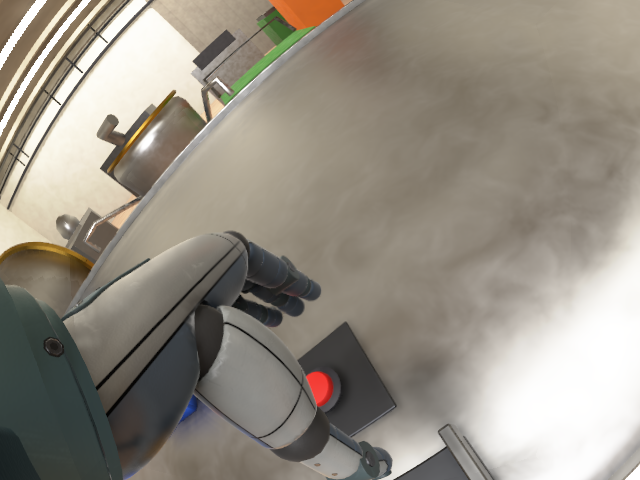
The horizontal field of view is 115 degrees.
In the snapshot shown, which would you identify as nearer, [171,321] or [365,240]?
[171,321]

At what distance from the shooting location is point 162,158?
200.7 cm

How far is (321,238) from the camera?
0.391 meters

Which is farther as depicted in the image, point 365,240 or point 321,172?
point 321,172

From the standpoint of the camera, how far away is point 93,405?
40 mm

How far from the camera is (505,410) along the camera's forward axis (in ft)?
0.557

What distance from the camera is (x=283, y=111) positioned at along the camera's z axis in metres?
0.766

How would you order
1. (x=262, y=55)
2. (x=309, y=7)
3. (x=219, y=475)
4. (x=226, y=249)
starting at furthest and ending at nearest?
1. (x=262, y=55)
2. (x=309, y=7)
3. (x=219, y=475)
4. (x=226, y=249)

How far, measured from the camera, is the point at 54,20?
3775 mm

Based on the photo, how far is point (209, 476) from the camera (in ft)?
0.913

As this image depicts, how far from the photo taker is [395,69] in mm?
536

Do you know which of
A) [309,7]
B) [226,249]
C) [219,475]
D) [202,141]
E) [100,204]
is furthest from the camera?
[100,204]

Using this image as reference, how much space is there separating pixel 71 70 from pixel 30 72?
62.74 inches

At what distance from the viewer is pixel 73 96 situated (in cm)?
639.5

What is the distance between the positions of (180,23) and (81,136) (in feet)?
13.898

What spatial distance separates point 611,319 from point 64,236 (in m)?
6.891

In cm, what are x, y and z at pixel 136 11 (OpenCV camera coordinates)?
(-486.2, -605.5, 593.8)

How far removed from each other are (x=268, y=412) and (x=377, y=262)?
0.251 meters

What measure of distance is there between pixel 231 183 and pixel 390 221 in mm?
464

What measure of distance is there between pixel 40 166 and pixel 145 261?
11.013m

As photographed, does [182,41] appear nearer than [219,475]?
No

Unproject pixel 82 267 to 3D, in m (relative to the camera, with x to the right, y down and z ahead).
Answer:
(-1.944, 0.225, 2.106)

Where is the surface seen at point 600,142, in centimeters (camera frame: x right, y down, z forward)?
(27.1, -9.4, 21.4)
